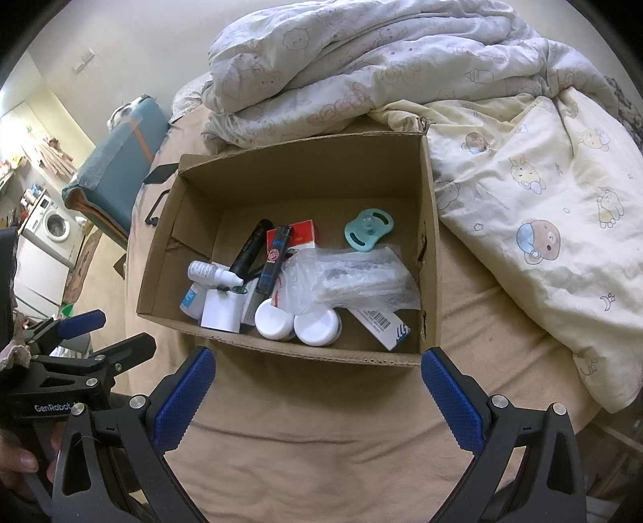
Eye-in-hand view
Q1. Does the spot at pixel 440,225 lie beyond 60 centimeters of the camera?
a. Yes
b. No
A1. b

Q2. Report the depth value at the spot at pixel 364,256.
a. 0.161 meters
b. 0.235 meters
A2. b

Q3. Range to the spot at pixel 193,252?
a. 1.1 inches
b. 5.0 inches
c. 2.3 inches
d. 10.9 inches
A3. d

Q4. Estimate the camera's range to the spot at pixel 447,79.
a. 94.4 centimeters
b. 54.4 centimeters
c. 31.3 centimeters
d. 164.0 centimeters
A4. c

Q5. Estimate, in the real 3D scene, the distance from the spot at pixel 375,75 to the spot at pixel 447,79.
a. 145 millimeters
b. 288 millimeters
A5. a

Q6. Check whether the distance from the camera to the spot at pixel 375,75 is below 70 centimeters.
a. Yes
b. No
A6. a

